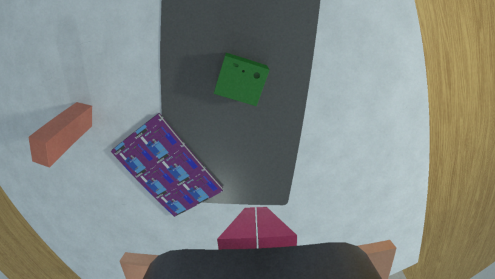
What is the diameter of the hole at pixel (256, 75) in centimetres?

1.1 cm.

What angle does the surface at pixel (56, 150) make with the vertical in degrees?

0 degrees.

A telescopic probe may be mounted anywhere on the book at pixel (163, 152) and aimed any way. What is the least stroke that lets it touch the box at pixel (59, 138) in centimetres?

6.4 cm.

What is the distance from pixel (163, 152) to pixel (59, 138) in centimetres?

20.2 cm.

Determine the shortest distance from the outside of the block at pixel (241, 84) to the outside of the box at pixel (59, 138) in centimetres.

25.2 cm.

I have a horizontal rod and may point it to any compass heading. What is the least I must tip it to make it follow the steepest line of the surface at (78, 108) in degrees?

90 degrees.

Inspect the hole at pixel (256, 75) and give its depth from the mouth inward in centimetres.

0.5 cm.

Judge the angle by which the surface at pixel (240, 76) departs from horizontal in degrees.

0 degrees.

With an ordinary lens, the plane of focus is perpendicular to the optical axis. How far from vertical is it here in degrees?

63 degrees.

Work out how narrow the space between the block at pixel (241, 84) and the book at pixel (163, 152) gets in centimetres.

11.4 cm.

